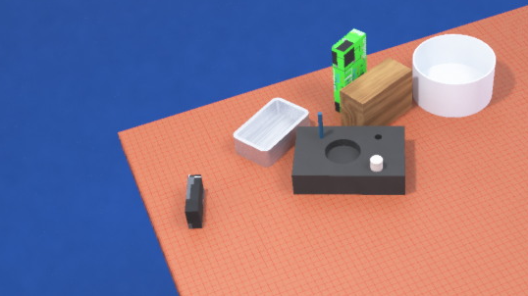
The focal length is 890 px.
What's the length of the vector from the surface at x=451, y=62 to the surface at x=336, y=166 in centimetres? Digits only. 27
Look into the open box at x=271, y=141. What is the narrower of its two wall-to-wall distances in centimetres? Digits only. 5
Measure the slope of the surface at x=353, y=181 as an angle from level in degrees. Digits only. 90
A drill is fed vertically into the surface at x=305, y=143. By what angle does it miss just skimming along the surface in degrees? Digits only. 90
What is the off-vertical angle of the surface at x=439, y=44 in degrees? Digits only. 0
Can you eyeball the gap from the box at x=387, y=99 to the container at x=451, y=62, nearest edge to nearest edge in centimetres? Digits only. 1
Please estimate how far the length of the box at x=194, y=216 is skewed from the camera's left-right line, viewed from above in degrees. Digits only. 90
